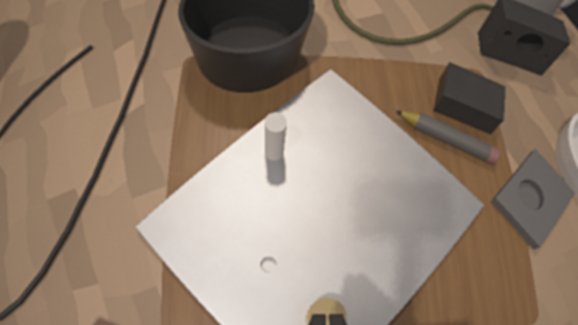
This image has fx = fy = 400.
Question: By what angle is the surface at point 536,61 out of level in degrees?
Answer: 90 degrees.

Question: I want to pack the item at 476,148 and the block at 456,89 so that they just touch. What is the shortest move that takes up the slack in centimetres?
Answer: 1.5 cm.

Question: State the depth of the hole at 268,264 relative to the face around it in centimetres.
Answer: 0.5 cm.

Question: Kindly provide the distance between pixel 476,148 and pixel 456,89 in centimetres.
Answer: 5.4 cm.

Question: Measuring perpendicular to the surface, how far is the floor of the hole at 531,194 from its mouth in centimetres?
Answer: 0.7 cm.

